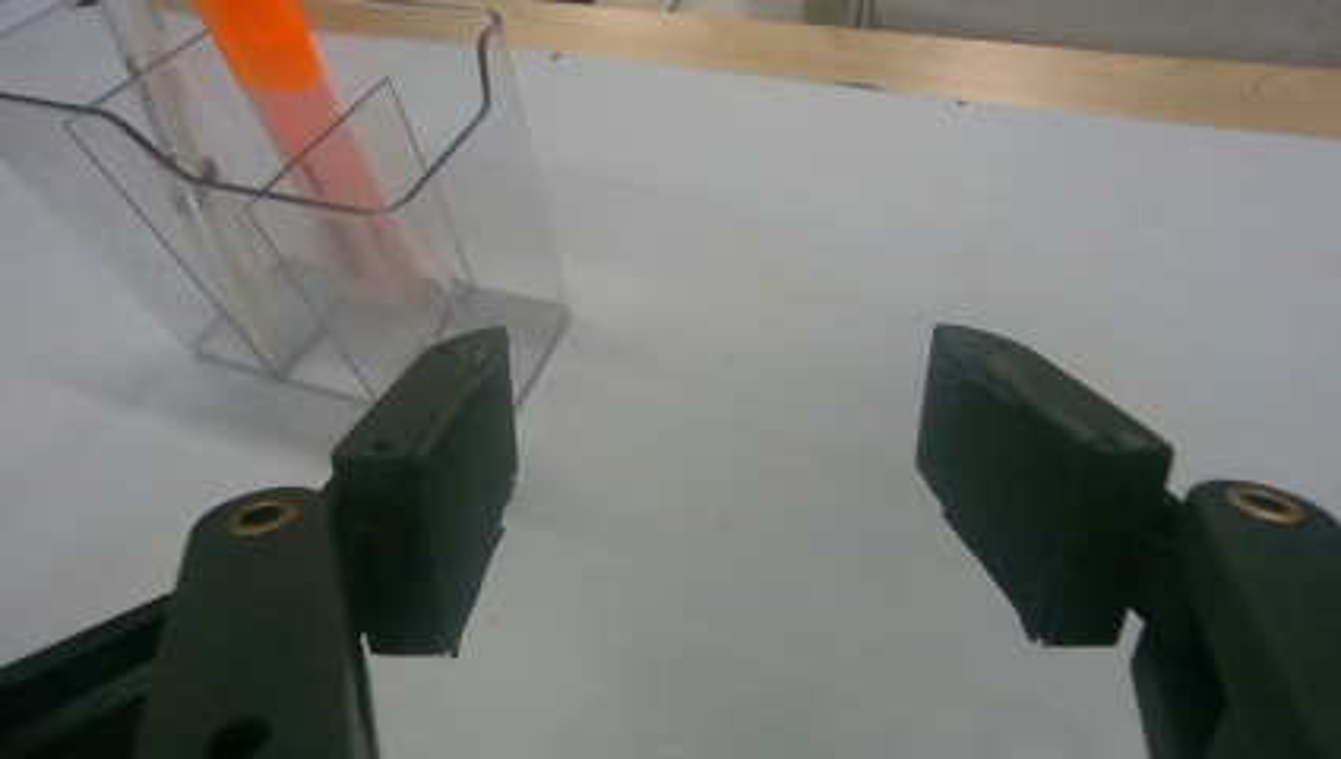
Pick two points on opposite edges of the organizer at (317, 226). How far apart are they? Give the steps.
Physical size ≈ 13.1 cm
Edge pixels: (44, 199), (541, 203)
Apparent size = √((541 - 44)² + (203 - 199)²) = 497 px
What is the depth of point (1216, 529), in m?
0.062
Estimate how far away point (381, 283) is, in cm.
16.4
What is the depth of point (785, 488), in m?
0.196
